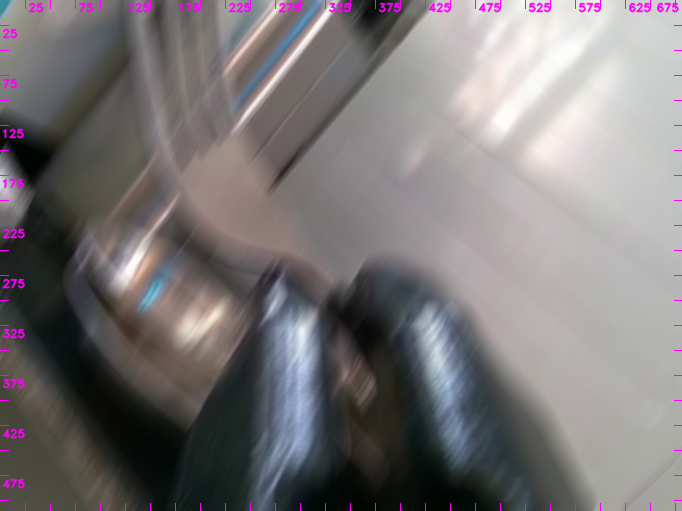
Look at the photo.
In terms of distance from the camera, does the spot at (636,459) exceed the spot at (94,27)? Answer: yep
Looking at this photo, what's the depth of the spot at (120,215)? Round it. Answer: 37 cm
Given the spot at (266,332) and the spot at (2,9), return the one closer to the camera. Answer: the spot at (266,332)
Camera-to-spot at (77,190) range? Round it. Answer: 37 cm
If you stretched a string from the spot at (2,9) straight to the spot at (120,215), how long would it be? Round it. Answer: 15 cm
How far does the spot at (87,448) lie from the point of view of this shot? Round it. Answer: 23 cm
